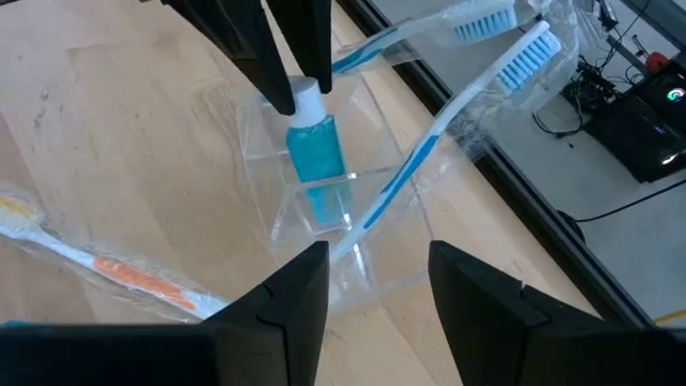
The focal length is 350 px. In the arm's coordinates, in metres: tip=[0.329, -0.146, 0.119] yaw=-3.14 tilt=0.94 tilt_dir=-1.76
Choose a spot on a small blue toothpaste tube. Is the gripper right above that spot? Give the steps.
Small blue toothpaste tube: at (314, 150)
Spot straight below the gripper: (309, 329)
Error right in the picture ≈ -0.012 m
Error up in the picture ≈ 0.093 m
Picture right, in the arm's axes = (cos(yaw), sin(yaw)) = (cos(-3.14), sin(-3.14)) = (-1.000, -0.002)
Picture up, in the arm's axes = (-sin(yaw), cos(yaw)) = (0.002, -1.000)
Move = error right × picture right + error up × picture up = -0.012 × (-1.000, -0.002) + 0.093 × (0.002, -1.000) = (0.012, -0.093) m
New position = tip + move = (0.329, -0.146) + (0.012, -0.093) = (0.341, -0.239) m
Distance to move = √(0.012² + (-0.093)²) = 0.094 m
Lined up (within 0.02 m)? 0.094 ≥ 0.02, so no
